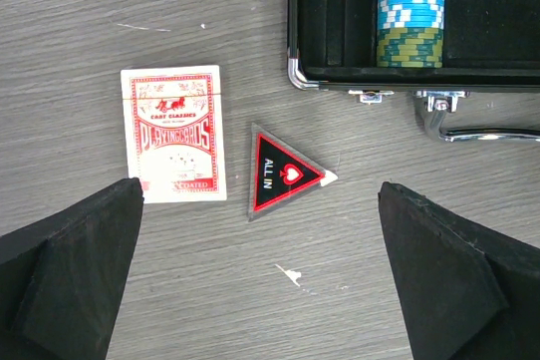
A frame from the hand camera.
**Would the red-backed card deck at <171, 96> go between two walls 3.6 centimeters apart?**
No.

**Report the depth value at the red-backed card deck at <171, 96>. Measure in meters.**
0.285

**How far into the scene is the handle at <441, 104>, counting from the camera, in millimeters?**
271

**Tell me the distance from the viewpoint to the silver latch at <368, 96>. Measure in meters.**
0.268

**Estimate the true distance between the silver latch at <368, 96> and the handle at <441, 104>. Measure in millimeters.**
48

